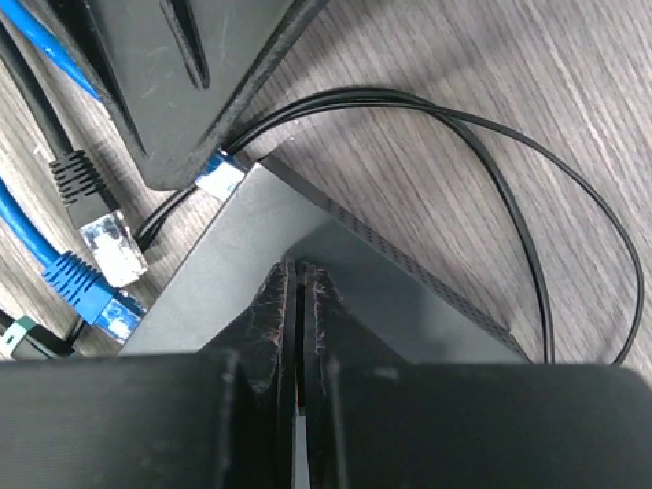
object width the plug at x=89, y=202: 14 millimeters
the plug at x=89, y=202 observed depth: 168 millimeters
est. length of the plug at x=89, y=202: 44 millimeters
